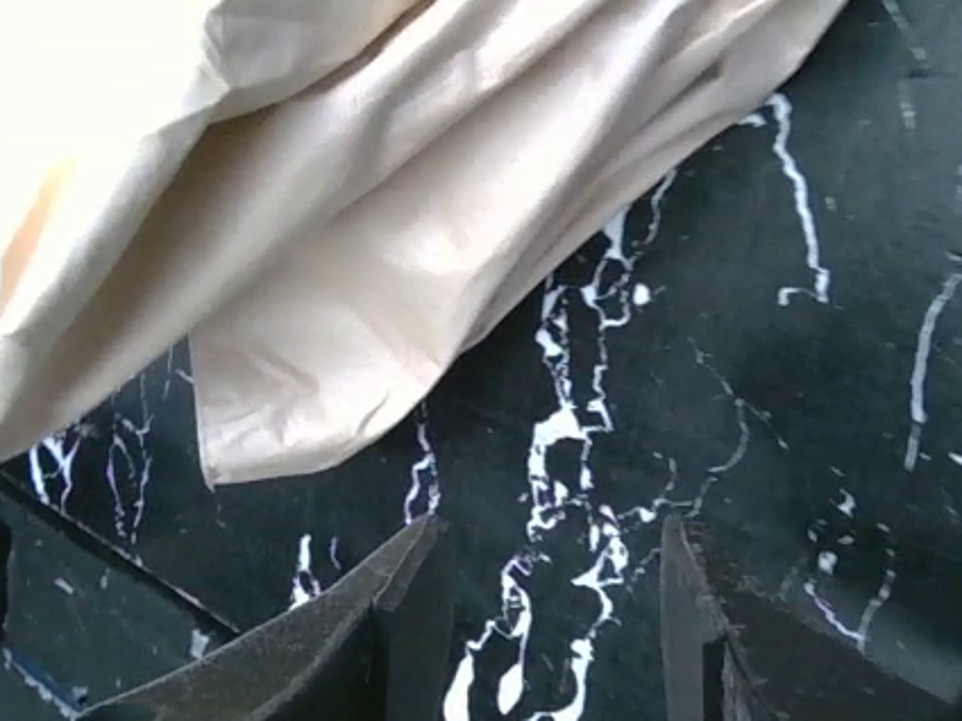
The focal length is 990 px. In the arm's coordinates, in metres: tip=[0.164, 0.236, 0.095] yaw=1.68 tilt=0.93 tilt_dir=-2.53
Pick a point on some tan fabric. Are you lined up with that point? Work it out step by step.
Tan fabric: at (82, 116)
Spot straight below the gripper: (763, 473)
Error right in the image ~ -0.042 m
Error up in the image ~ 0.059 m
Image right, in the arm's axes = (cos(yaw), sin(yaw)) = (cos(1.68), sin(1.68)) = (-0.109, 0.994)
Image up, in the arm's axes = (-sin(yaw), cos(yaw)) = (-0.994, -0.109)
Move = error right * image right + error up * image up = -0.042 * (-0.109, 0.994) + 0.059 * (-0.994, -0.109) = (-0.054, -0.048) m
New position = tip + move = (0.164, 0.236) + (-0.054, -0.048) = (0.110, 0.188) m
Distance to move = sqrt((-0.054)**2 + (-0.048)**2) = 0.072 m
Lined up (within 0.02 m)? 0.072 >= 0.02, so no
